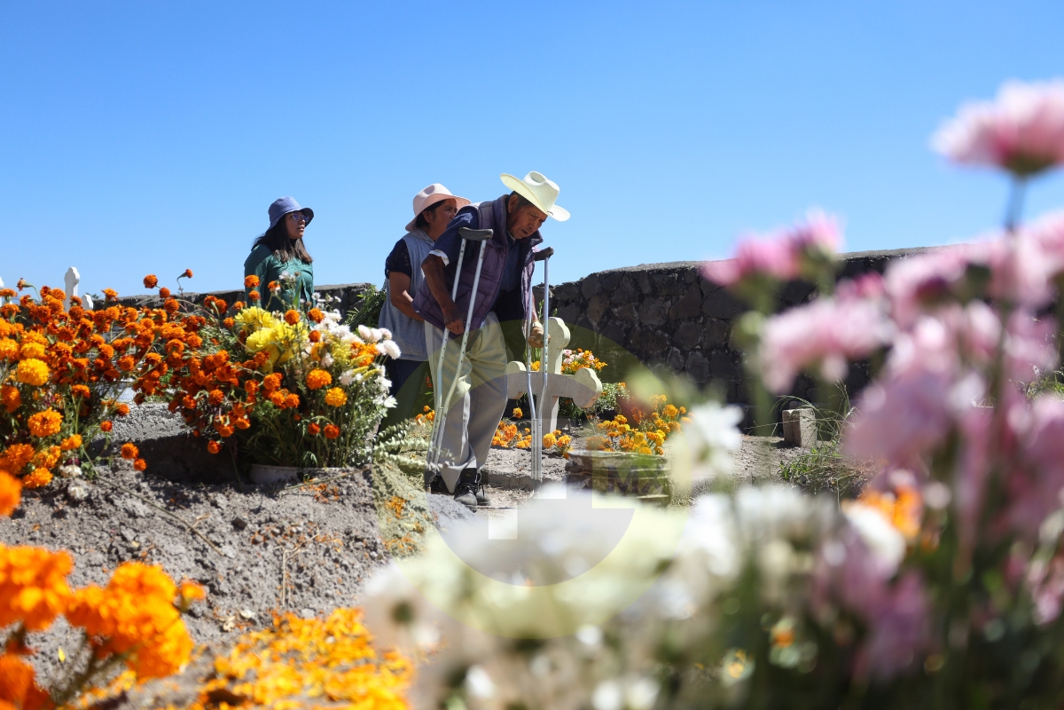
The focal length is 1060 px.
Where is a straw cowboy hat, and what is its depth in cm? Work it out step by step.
Position in the image: (537, 193)
Edge pixels: (504, 172), (568, 214)
Span in the image = √((568 - 504)² + (214 - 172)²) = 77 px
Actual span ≈ 34.1 cm
Depth = focal length × actual span / span in the image = 1060 × 34.1 / 77 = 469.4 cm
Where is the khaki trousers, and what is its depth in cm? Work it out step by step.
Position in the image: (469, 395)
Edge pixels: (452, 491), (488, 314)
Span in the image = √((488 - 452)² + (491 - 314)²) = 181 px
Actual span ≈ 84.4 cm
Depth = focal length × actual span / span in the image = 1060 × 84.4 / 181 = 494.3 cm
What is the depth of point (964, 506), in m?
1.876
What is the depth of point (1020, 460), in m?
1.911
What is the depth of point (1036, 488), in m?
1.901
